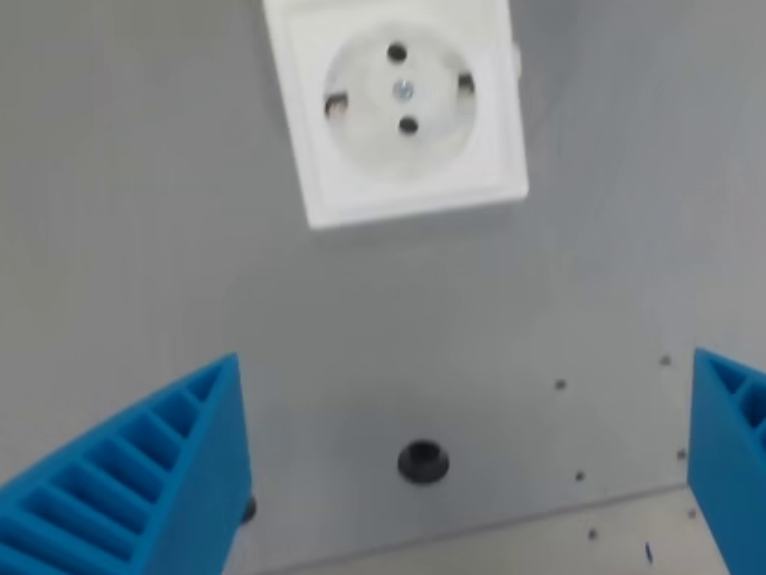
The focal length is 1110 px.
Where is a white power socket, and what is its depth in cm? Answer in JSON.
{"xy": [395, 50], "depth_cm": 29.9}
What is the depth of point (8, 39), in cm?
32.9
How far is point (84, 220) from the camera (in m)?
0.351
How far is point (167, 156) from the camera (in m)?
0.343
